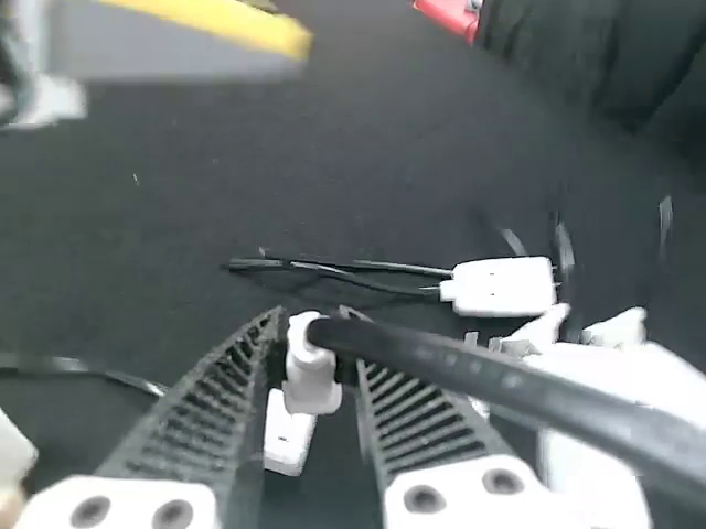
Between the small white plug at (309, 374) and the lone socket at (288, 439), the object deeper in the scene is the lone socket.
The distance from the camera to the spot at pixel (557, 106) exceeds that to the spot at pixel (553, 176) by 7.3 centimetres.
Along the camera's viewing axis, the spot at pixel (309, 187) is 35.7 centimetres out.
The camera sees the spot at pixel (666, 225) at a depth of 36.0 centimetres.
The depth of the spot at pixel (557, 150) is 41.4 centimetres.
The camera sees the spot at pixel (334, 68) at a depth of 47.4 centimetres.
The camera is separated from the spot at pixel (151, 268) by 29.8 centimetres.
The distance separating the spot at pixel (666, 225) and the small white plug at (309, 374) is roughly 34.3 centimetres.
